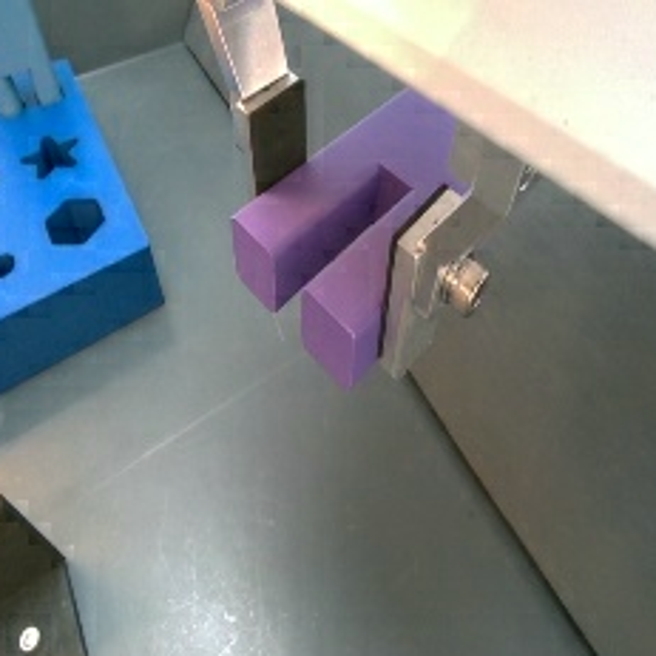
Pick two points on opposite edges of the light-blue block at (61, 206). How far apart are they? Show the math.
Real size ~ 23.9 cm
Edge pixels: (61, 63), (61, 359)
Size in the image = 359 - 63 = 296 px
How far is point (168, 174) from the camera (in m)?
0.435
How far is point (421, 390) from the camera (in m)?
0.335
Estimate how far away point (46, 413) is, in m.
0.316
